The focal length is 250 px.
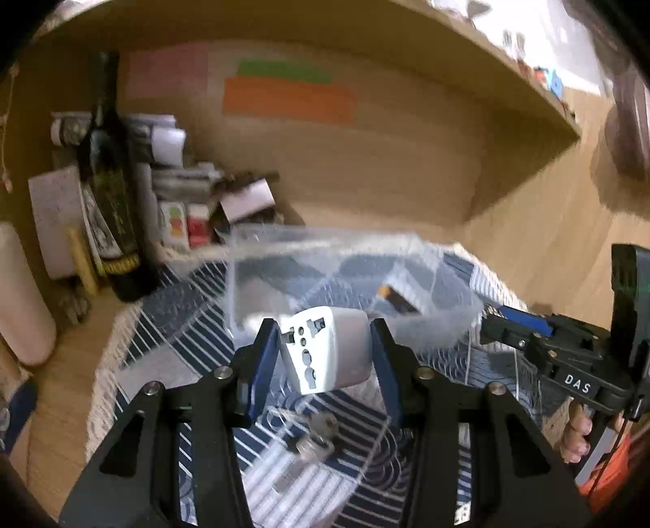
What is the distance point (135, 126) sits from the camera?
18.3cm

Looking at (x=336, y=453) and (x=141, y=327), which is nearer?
(x=336, y=453)

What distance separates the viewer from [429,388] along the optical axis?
0.213ft

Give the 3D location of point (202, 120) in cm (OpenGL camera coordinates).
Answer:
(-18.5, 21.6, -30.3)

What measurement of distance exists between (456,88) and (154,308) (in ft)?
1.86

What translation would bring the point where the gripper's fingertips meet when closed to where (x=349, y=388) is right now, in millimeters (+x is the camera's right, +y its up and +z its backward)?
(23, -83, -80)

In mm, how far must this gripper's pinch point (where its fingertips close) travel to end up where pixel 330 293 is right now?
192

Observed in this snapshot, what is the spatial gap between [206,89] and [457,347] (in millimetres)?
503

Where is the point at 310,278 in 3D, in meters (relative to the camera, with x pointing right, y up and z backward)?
(-0.019, -0.022, -0.338)

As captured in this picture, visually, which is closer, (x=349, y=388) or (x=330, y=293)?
(x=349, y=388)

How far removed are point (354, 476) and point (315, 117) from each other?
0.44 meters

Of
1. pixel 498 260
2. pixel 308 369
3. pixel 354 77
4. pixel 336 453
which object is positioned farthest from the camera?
pixel 498 260

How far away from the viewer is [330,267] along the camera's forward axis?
0.37 metres

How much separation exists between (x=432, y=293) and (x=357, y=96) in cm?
31.9

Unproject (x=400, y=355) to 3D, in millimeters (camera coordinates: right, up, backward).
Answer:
(28, -35, -86)

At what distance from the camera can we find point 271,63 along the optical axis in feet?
0.90

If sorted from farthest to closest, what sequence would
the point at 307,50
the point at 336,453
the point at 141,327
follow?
the point at 307,50, the point at 141,327, the point at 336,453

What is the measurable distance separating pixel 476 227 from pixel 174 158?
0.56 meters

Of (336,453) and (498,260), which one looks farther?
(498,260)

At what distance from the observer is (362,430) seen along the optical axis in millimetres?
176

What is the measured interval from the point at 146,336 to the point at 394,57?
46.7 cm

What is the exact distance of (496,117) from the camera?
0.37 m

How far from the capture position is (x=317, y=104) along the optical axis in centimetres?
32.8

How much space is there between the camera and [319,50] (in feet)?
0.90

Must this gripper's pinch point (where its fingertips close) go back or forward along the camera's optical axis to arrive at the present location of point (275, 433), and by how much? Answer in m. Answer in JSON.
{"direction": "forward", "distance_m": 0.032}

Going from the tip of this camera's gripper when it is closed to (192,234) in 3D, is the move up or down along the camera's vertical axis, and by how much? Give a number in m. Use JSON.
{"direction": "up", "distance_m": 0.072}

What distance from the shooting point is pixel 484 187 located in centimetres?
43.9
